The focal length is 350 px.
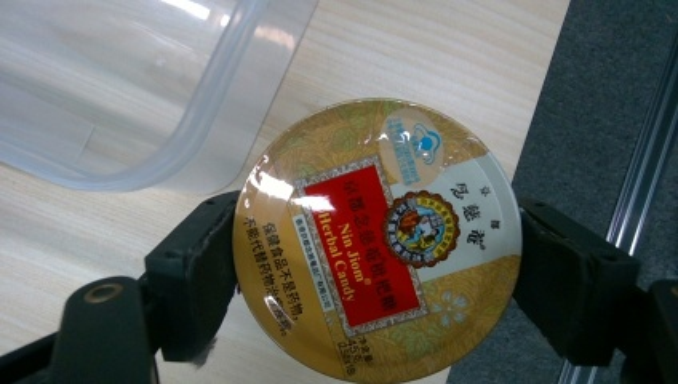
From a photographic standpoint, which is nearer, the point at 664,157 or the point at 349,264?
the point at 349,264

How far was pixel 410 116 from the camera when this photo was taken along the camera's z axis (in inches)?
3.10

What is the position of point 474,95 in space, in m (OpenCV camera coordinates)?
(0.091, -0.065, 0.232)

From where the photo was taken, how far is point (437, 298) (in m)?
0.078

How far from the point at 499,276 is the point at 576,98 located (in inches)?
41.80

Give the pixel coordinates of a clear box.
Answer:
(144, 88)

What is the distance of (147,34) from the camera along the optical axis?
21.7 cm

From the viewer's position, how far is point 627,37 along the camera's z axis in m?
0.947

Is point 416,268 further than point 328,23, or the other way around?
point 328,23

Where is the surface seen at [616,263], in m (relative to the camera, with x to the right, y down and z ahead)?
(0.050, 0.013, 0.063)

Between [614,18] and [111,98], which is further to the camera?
[614,18]

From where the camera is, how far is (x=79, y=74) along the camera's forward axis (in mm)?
211

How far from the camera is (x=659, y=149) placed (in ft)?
3.124

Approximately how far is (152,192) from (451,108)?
0.644 ft

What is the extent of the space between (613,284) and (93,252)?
0.788ft

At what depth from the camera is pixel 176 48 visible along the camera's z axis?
0.713ft

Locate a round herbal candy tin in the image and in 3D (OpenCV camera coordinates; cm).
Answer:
[376, 240], at (0.9, 1.1, 7.8)

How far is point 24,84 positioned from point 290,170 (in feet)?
0.743

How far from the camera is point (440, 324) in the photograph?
0.078m
